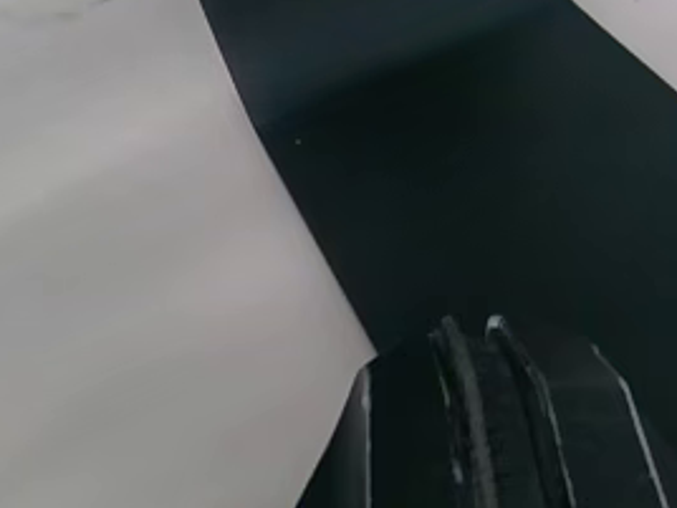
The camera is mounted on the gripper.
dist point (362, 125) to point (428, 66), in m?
0.014 meters
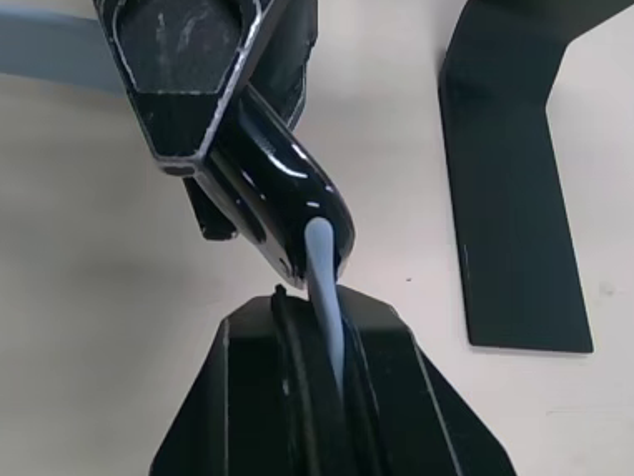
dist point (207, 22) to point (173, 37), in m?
0.004 meters
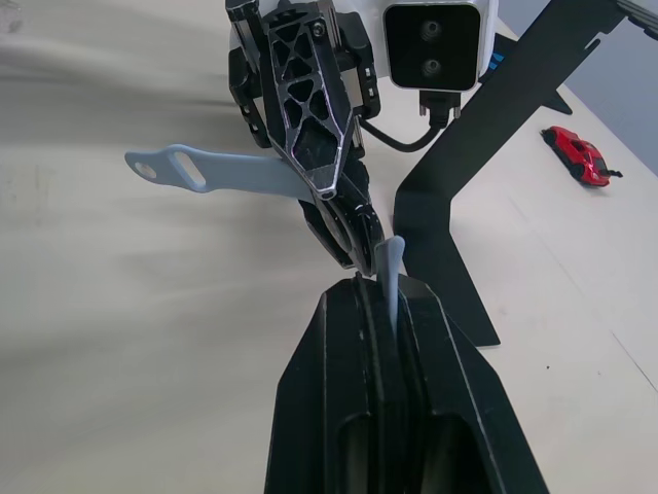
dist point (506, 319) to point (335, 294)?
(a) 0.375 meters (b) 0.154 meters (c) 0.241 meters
c
